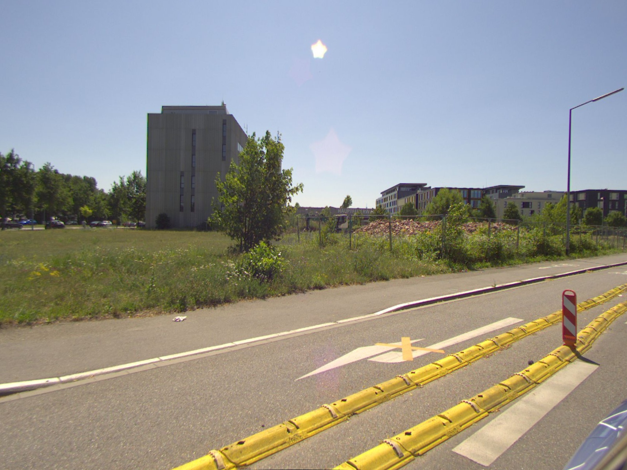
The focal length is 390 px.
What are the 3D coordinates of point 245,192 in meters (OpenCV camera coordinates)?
(-2.92, -1.76, 16.49)

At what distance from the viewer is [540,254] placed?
20049mm

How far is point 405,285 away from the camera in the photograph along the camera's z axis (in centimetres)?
999

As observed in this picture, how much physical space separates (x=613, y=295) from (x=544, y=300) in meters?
2.24

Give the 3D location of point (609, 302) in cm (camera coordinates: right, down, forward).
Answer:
(644, 141, 875)

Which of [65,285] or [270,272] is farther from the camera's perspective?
[270,272]

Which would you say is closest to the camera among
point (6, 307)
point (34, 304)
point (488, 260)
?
point (6, 307)

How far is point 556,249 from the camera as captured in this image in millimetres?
22210

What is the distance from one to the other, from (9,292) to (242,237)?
10.3 metres

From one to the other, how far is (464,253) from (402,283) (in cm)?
662

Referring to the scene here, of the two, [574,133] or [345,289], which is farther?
[574,133]

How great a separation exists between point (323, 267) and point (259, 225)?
5706 millimetres

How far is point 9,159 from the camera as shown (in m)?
49.4

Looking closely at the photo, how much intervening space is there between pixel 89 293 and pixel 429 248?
11884 millimetres

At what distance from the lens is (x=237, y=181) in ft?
55.5

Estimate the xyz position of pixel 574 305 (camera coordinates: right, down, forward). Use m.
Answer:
(5.09, 1.32, 7.81)

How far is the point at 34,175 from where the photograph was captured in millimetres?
53107

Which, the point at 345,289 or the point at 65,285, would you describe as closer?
the point at 65,285

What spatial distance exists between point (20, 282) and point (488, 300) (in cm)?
958

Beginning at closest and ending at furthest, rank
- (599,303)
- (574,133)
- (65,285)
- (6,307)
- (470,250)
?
(6,307)
(65,285)
(599,303)
(470,250)
(574,133)

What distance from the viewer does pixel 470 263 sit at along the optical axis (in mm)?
15466

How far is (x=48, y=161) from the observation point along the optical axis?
195 feet

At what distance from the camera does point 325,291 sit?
8.86m
